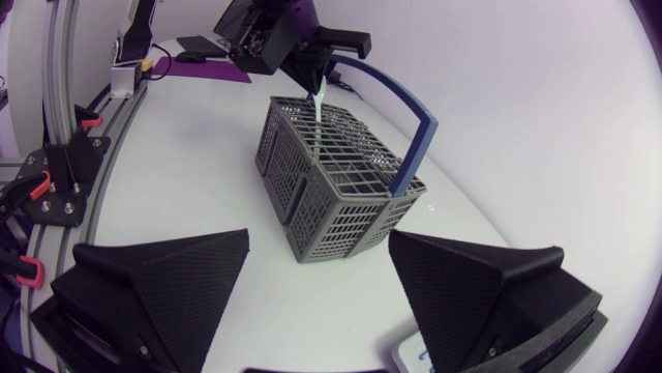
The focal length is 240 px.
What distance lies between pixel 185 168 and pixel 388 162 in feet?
0.974

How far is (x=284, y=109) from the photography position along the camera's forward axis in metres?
0.319

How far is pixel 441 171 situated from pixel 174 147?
0.771m

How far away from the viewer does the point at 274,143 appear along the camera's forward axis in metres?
0.319

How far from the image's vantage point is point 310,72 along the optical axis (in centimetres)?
24.6

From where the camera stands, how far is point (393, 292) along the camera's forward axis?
0.280m

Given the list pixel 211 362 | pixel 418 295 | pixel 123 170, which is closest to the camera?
pixel 418 295

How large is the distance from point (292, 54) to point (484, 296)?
262 mm

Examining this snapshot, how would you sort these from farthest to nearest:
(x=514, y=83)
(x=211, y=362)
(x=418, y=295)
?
(x=514, y=83) > (x=211, y=362) > (x=418, y=295)

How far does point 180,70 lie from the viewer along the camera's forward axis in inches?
24.21

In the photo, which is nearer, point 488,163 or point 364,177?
point 364,177

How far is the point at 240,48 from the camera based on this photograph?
0.580 feet

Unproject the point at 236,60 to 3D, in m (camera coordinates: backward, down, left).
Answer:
(-0.185, -0.103, 0.077)

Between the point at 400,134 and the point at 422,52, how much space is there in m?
0.353

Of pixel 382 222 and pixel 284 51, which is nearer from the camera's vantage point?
pixel 284 51

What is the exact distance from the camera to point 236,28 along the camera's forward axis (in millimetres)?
996

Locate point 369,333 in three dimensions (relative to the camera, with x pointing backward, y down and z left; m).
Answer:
(-0.221, 0.181, -0.055)

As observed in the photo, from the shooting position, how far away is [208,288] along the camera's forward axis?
6.5 cm

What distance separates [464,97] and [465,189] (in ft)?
1.011

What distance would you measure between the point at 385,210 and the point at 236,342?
206 mm

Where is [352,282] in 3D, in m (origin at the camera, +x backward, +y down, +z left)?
(-0.275, 0.136, -0.039)

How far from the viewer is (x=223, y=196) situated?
310 millimetres

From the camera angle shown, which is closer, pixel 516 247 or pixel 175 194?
pixel 175 194
